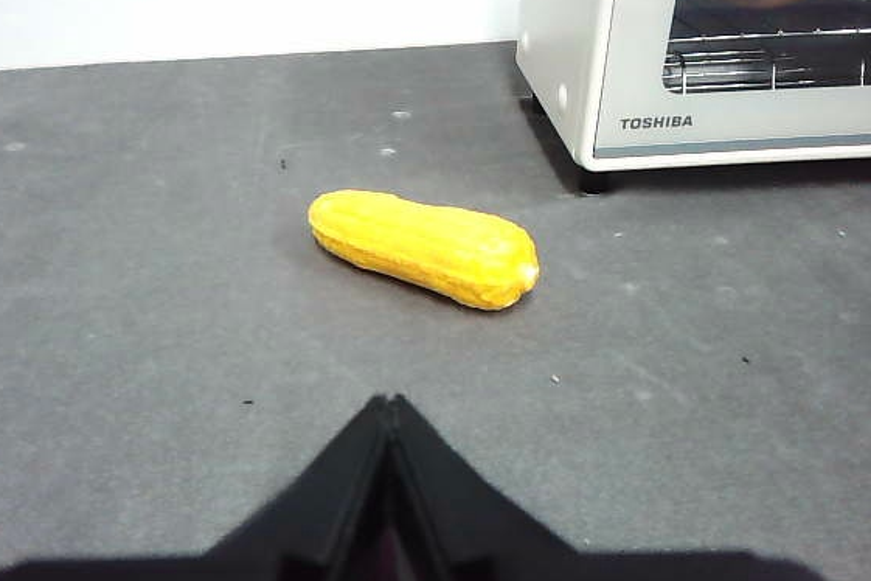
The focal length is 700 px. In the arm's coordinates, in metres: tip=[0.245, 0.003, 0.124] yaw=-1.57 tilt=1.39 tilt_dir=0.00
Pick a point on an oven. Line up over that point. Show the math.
Oven: at (700, 27)
Spot straight below the gripper: below the image
Gap right in the image ≈ 0.166 m
Gap up in the image ≈ 0.300 m
Image right, in the arm's axes = (cos(yaw), sin(yaw)) = (cos(-1.57), sin(-1.57)) = (0.001, -1.000)
Image up, in the arm's axes = (-sin(yaw), cos(yaw)) = (1.000, 0.001)
Move = gap right × image right + gap up × image up = 0.166 × (0.001, -1.000) + 0.300 × (1.000, 0.001) = (0.300, -0.166) m
New position = tip + move = (0.245, 0.003) + (0.300, -0.166) = (0.545, -0.163) m
Length of the move = √(0.300² + (-0.166)²) = 0.343 m
Lined up already (within 0.02 m)? 0.343 ≥ 0.02, so no
